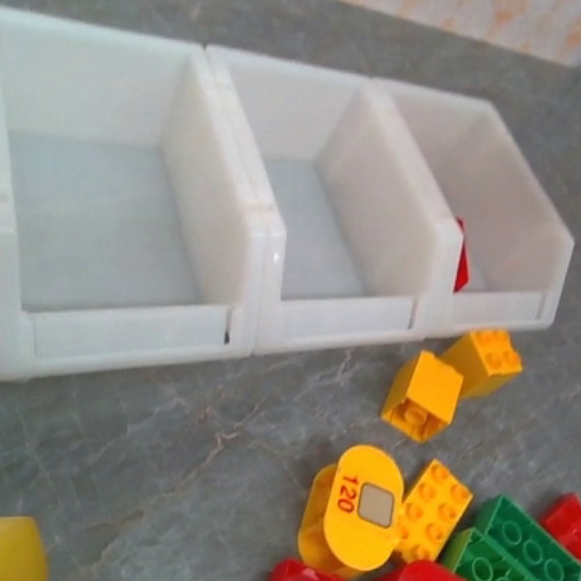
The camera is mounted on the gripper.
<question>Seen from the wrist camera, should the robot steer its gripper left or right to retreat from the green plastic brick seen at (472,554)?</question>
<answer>Left</answer>
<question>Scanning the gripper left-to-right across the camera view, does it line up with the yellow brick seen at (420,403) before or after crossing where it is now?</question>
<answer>After</answer>
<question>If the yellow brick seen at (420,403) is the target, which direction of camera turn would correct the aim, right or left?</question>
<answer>Right</answer>
